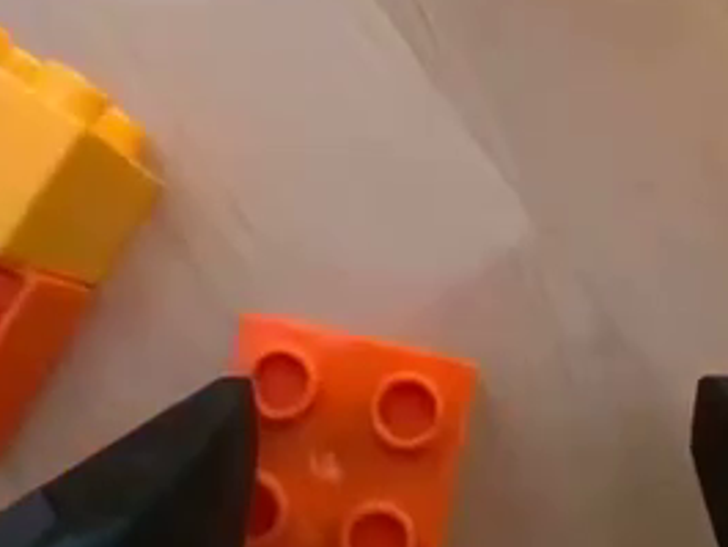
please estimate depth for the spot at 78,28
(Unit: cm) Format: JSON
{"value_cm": 14.2}

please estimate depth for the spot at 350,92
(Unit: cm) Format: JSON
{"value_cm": 13.8}

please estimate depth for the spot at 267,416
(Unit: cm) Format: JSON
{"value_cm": 12.0}

